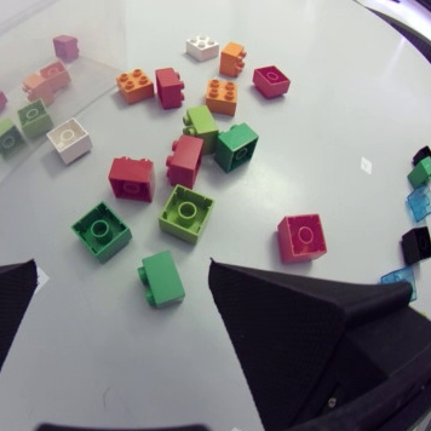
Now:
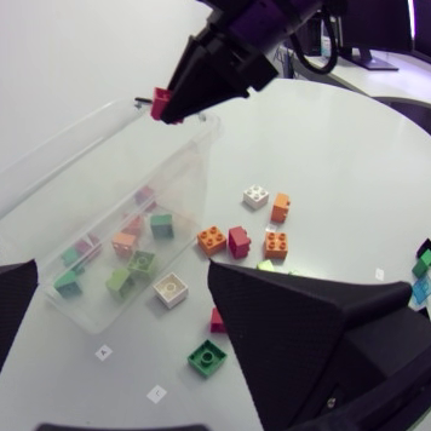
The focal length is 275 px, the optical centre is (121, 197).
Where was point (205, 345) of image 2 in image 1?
[98, 211]
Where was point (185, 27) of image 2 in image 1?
out of view
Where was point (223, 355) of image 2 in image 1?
[122, 227]
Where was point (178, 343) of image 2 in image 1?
[72, 211]
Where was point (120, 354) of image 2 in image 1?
[3, 224]
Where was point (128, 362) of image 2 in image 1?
[10, 234]
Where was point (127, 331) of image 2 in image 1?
[15, 194]
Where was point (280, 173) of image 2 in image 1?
[239, 33]
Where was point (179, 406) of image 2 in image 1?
[64, 301]
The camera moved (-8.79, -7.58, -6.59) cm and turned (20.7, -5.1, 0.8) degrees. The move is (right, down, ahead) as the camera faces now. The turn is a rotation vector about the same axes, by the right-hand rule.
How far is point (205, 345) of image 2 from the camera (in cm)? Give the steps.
Match in image 1: (98, 211)
Lens distortion: too large to triangulate
Estimated depth ≈ 26.0 cm
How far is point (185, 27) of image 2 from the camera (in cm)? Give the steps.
Match in image 1: out of view, so can't triangulate
Estimated depth ≈ 80.0 cm
